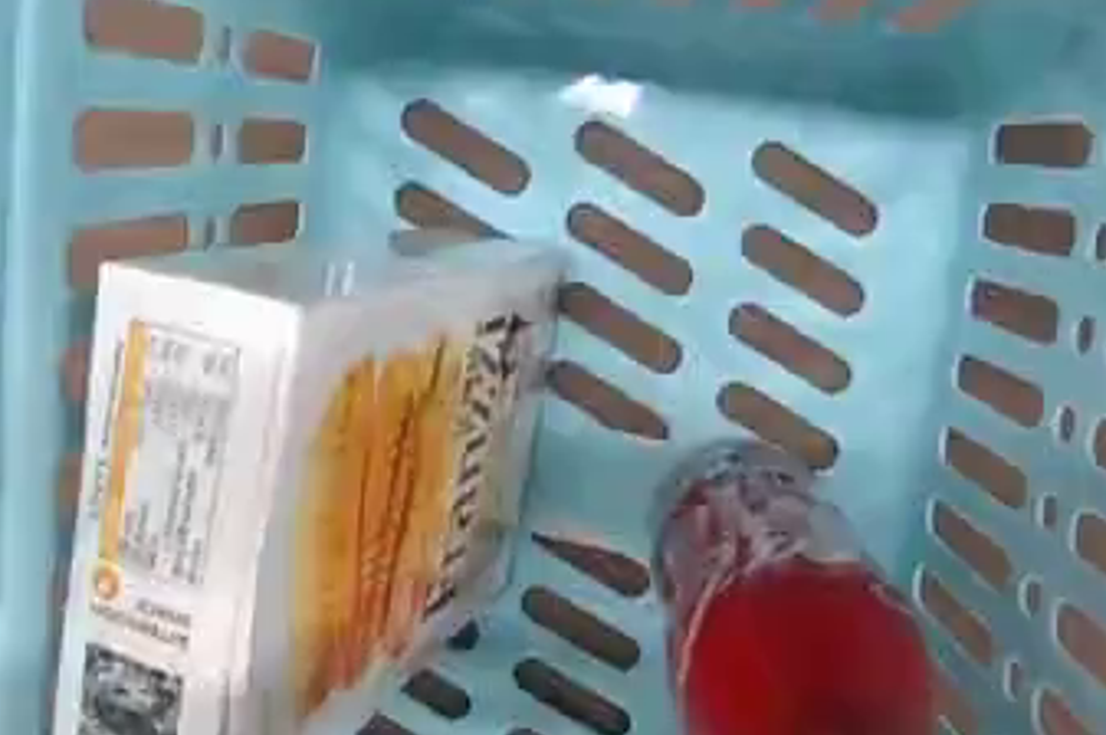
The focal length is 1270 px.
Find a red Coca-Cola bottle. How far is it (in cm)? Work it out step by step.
Location: (799, 651)
Endpoints: (686, 732), (931, 672)
Apparent size = √((931 - 686)² + (732 - 672)²) = 252 px
Physical size ≈ 4.6 cm
Depth = focal length × physical size / apparent size = 1270 × 4.6 / 252 = 23.2 cm
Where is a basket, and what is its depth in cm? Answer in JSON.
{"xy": [1002, 44], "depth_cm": 27.9}
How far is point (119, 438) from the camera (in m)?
0.199
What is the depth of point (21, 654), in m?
0.204
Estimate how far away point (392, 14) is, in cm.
31.8
